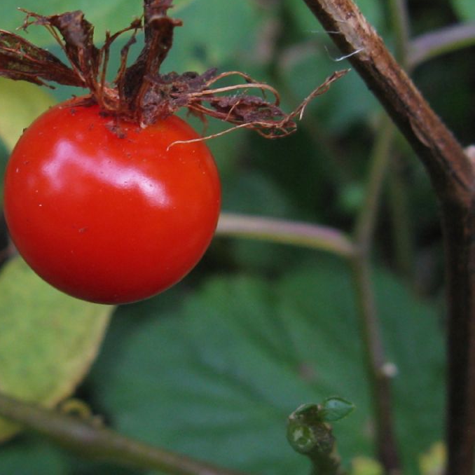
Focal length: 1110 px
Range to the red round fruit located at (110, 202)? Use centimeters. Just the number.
7.4
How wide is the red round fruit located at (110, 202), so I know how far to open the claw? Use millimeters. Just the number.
15
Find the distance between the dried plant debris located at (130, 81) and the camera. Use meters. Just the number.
0.077
